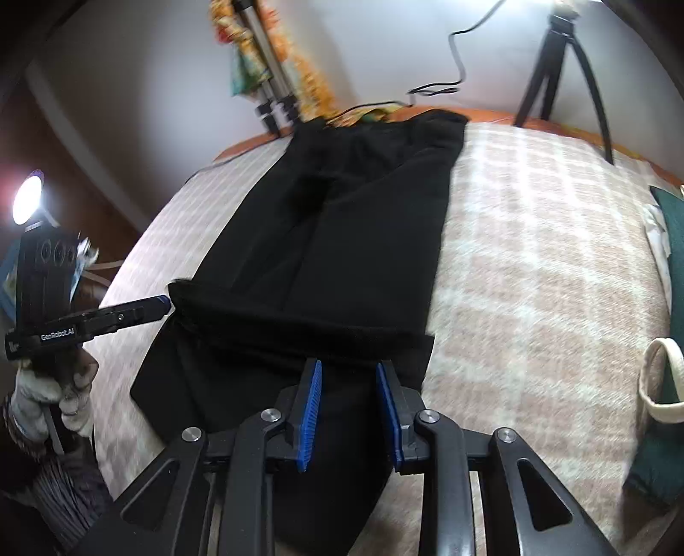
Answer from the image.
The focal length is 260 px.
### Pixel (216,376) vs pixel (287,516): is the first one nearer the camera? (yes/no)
No.

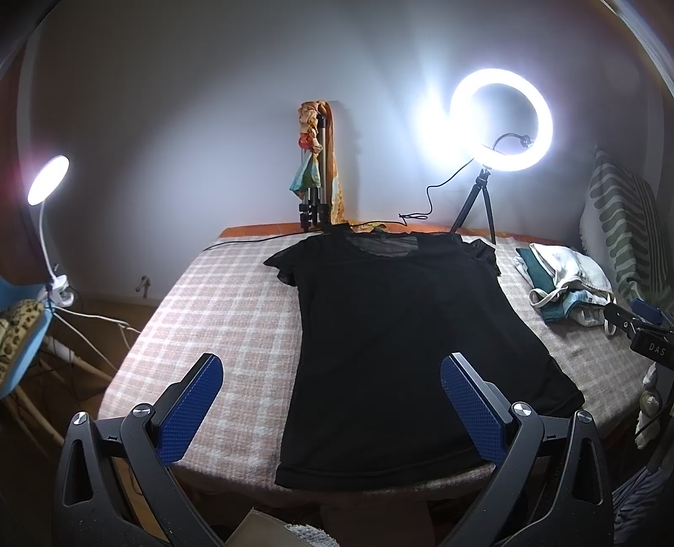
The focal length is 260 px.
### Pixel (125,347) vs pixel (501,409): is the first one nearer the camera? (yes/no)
No.

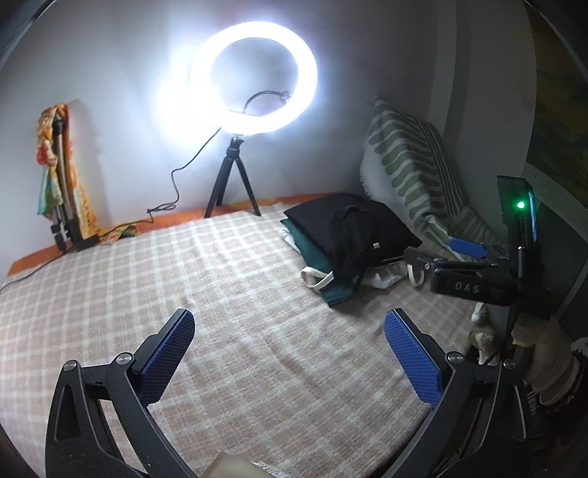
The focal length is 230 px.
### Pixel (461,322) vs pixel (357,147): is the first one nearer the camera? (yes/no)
Yes.

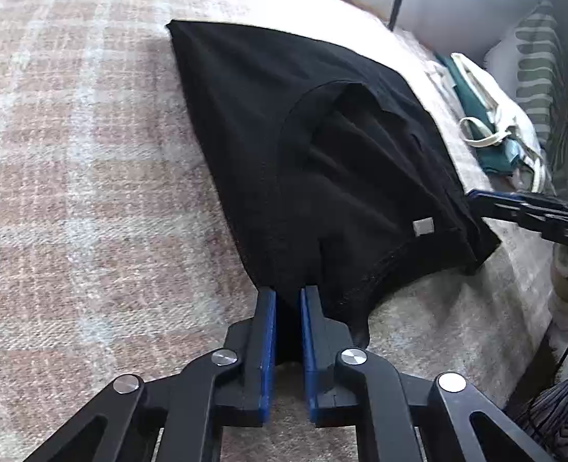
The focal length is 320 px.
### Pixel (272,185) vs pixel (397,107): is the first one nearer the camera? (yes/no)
Yes.

